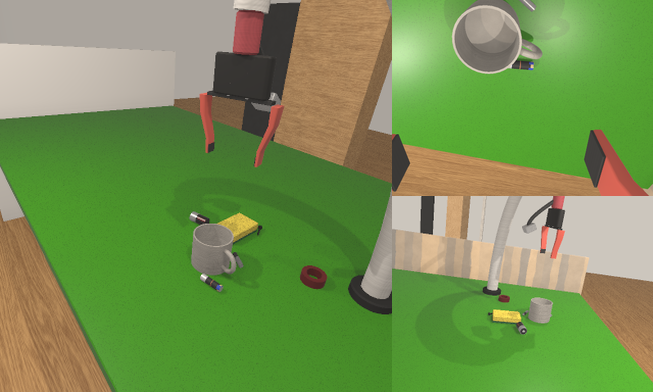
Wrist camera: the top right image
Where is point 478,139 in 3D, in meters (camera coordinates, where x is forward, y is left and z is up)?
(0.448, 0.094, -0.089)

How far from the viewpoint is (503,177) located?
1443 mm

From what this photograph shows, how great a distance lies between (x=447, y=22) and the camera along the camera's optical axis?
31.8 centimetres

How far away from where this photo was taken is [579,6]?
317 mm

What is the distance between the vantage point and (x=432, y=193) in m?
1.503

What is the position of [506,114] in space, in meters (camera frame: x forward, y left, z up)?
(0.416, 0.031, -0.032)

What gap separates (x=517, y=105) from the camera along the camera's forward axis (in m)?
0.406

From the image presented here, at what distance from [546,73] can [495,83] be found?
0.091m

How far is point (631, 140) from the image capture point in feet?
1.542

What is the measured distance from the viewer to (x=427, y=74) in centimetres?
36.2

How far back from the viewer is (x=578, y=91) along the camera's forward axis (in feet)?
1.300

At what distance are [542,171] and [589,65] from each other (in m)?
1.185

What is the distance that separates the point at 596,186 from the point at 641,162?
48.2 centimetres

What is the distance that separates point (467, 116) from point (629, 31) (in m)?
0.321

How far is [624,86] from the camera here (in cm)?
39.6

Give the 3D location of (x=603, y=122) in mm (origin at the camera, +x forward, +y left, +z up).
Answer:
(439, -164, -50)
